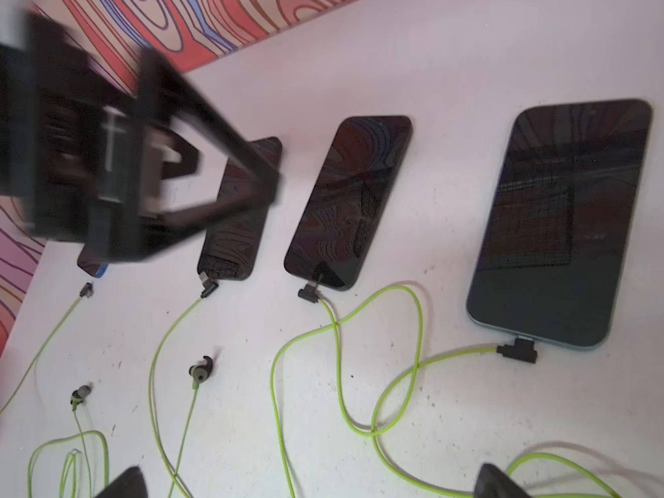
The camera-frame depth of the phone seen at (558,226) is 8 inches.
